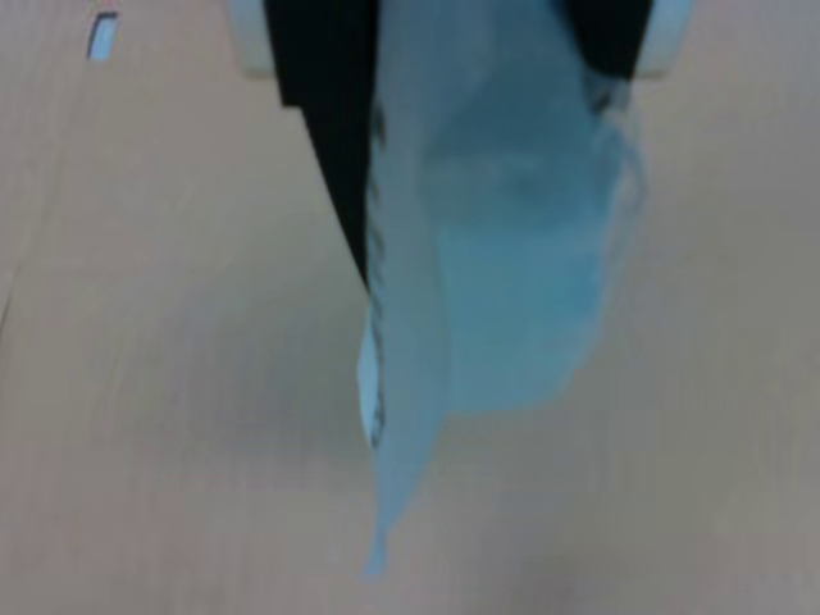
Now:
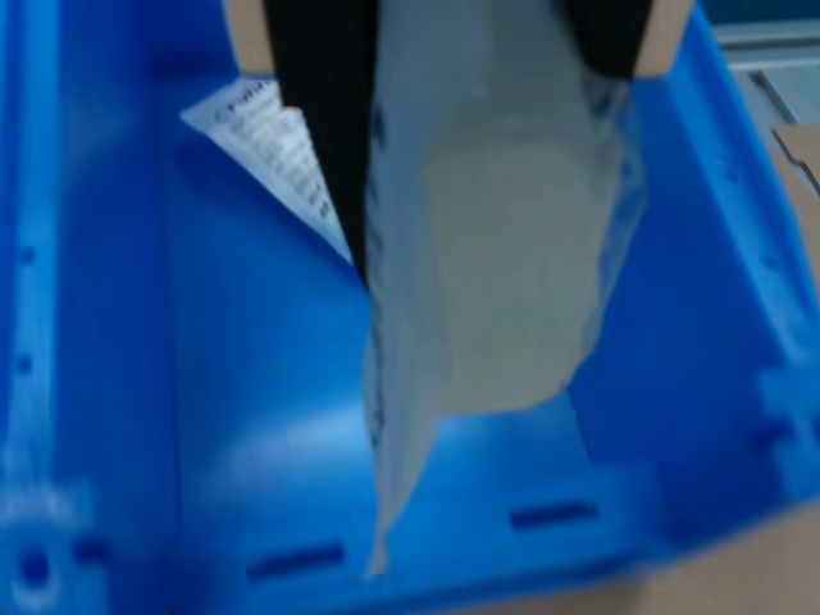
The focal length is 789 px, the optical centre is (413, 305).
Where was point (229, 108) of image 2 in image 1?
out of view
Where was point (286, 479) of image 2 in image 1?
out of view
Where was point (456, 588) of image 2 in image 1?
out of view
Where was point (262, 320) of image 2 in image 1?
out of view
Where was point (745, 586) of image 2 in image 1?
out of view
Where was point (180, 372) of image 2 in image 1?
out of view
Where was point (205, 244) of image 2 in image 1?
out of view
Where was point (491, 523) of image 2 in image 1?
out of view
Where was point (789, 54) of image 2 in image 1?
out of view
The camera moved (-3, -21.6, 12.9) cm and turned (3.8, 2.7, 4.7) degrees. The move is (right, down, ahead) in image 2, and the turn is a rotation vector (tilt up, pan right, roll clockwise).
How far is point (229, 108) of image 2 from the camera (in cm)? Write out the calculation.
In image 1: out of view, so can't triangulate
Depth ≈ 28.2 cm
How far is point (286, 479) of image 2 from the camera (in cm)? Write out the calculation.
In image 1: out of view, so can't triangulate
Depth ≈ 23.2 cm
